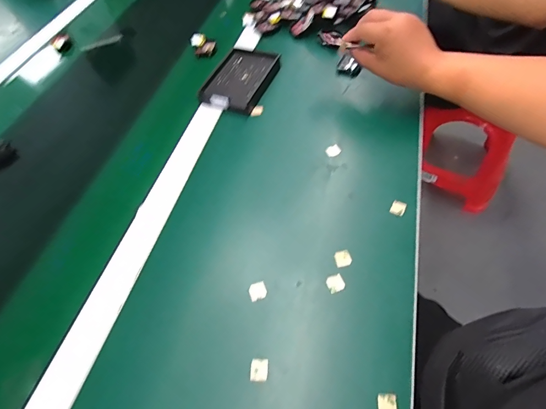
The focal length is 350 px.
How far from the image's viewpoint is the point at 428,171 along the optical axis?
1.221 m

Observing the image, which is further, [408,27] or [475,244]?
[475,244]

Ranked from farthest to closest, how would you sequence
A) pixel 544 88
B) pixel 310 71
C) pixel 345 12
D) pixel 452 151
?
pixel 452 151 > pixel 345 12 > pixel 310 71 > pixel 544 88

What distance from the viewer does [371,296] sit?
0.509 metres

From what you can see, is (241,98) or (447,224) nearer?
(241,98)

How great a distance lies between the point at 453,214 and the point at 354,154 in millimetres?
903

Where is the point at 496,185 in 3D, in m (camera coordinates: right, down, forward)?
(0.780, -0.066, 1.230)

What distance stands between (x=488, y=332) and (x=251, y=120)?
416 millimetres

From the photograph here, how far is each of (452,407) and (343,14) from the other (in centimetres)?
66.6

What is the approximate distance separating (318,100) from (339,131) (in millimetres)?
61

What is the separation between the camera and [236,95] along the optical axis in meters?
0.550

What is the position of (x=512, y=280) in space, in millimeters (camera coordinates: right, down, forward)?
(878, 279, 1288)

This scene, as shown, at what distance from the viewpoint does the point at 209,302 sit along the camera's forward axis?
1.501ft

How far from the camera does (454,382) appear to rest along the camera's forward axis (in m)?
0.374

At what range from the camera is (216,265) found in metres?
0.491

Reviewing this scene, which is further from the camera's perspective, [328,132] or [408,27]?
[328,132]

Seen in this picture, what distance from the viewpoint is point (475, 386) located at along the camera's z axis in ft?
1.168

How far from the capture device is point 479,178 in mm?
1229

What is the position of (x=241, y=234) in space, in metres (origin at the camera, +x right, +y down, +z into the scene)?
(-0.048, 0.045, 0.529)

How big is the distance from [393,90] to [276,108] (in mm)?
183

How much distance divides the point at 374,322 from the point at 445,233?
965 mm

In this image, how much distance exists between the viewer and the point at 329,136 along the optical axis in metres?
0.577

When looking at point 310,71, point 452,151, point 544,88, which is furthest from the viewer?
point 452,151
